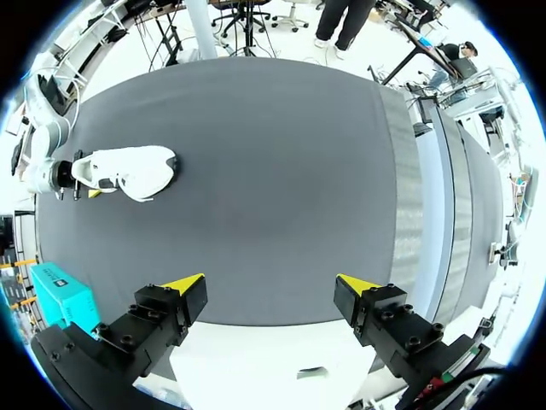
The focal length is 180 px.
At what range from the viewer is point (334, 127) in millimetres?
371

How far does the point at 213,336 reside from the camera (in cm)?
28.6

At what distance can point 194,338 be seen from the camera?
0.868 ft

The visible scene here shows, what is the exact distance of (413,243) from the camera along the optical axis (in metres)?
0.38

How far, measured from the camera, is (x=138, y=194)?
0.30m

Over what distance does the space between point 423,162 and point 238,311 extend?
0.67 metres

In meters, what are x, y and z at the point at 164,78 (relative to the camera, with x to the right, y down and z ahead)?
(-0.305, -0.372, 0.341)

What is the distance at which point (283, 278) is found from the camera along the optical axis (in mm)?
350

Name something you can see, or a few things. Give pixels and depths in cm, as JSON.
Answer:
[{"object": "shoe", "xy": [128, 171], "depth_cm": 25.8}]

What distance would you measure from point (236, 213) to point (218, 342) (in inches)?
10.32

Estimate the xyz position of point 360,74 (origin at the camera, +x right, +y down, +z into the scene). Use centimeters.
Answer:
(86.0, -130.1, 122.3)

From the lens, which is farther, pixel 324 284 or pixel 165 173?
pixel 324 284

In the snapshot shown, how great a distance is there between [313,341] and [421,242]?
40.4cm

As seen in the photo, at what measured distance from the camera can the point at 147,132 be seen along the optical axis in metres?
0.34

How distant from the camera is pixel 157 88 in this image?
0.34 m

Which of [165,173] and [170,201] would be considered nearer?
[165,173]

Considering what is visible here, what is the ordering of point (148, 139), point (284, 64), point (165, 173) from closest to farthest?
point (165, 173) → point (148, 139) → point (284, 64)

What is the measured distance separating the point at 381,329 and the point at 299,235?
0.30 meters
